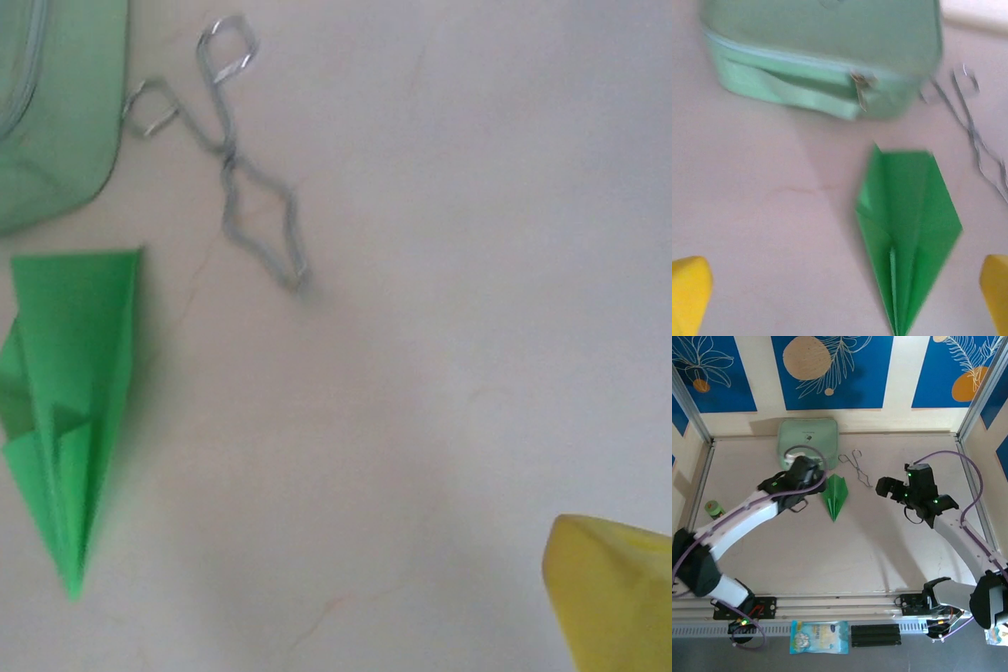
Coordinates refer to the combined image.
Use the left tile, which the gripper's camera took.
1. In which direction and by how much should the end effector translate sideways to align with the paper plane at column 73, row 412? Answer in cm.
left by 11.1
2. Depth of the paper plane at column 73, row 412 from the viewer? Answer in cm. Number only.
31.9
